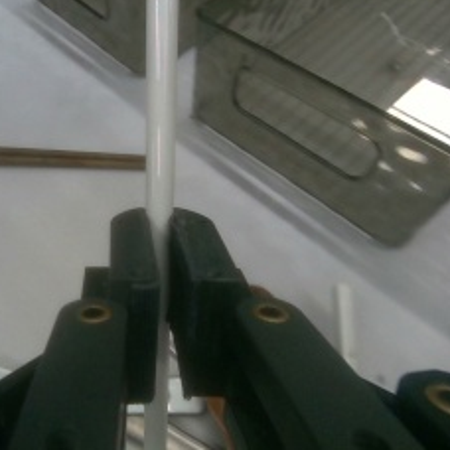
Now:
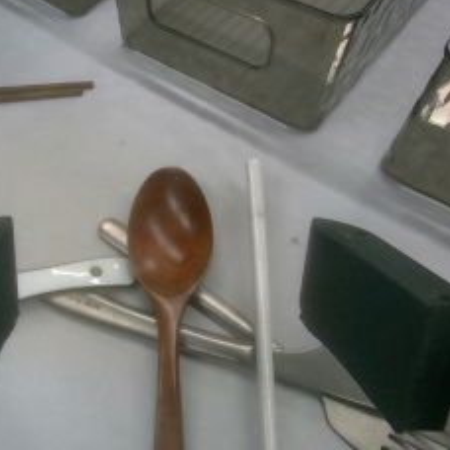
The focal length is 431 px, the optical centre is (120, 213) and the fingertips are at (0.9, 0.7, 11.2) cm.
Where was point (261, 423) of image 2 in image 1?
out of view
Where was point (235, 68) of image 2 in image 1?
[327, 173]
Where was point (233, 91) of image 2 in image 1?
[317, 192]
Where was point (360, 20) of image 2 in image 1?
out of view
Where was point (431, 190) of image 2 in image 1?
out of view
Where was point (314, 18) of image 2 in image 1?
[436, 148]
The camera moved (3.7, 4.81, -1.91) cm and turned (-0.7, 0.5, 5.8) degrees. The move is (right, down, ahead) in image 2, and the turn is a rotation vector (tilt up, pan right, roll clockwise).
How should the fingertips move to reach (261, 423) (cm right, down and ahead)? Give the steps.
Match in image 1: out of view, so can't triangulate
Estimated depth ≈ 17.5 cm
Right of the camera = (x - centre x) * depth / focal length = (261 - 120) * 17.5 / 431 = 5.7 cm
Down from the camera = (y - centre y) * depth / focal length = (423 - 213) * 17.5 / 431 = 8.5 cm
Offset = (right, down, depth) - fingertips = (5.7, 8.5, 17.5) - (0.9, 0.7, 11.2) = (4.8, 7.8, 6.3) cm
If I closed now, would that point be between the fingertips? no
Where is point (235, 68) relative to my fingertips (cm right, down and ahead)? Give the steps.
Match in image 1: (327, 173)
Lens distortion: small
Corrected for the turn = (327, 173) rotated by (0.7, -0.5, -5.8) degrees = (317, 147)
Disparity in x = 317 - 235 = 82 px
Pixels from centre = 317 - 120 = 197 px
Depth = (focal length * move right - pixels from centre * move ahead) / disparity = (431 * 3.7 - 197 * (-1.91)) / 82 = (1594.7 - (-376.27)) / 82 = 1970.97 / 82 = 24.0 cm
Right of the camera = (x - centre x) * depth / focal length = (235 - 120) * 24.0 / 431 = 6.4 cm
Down from the camera = (y - centre y) * depth / focal length = (68 - 213) * 24.0 / 431 = -8.1 cm
Offset = (right, down, depth) - fingertips = (6.4, -8.1, 24.0) - (0.9, 0.7, 11.2) = (5.5, -8.8, 12.8) cm
If I closed now, would that point be between the fingertips? no
